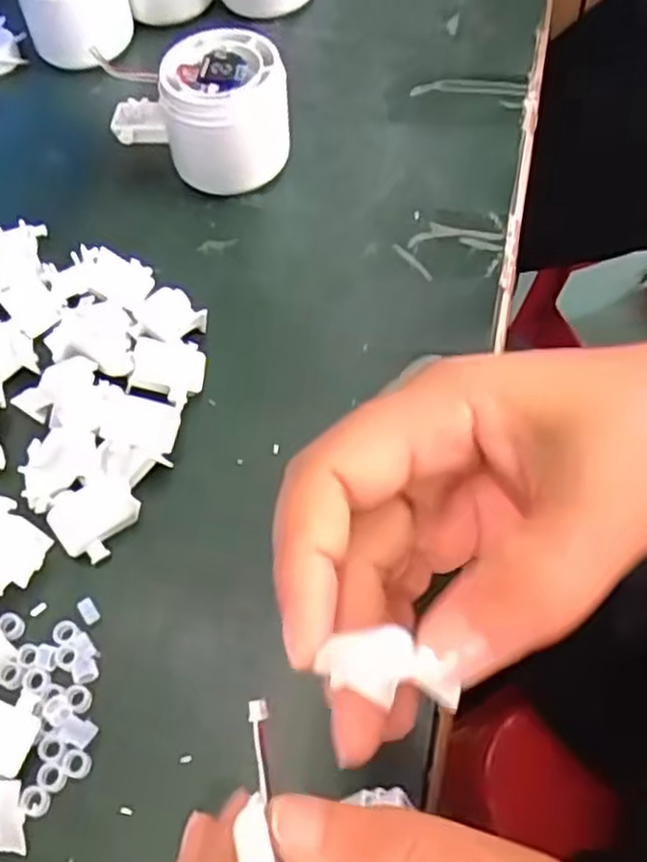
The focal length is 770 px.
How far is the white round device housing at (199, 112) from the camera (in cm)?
36.1
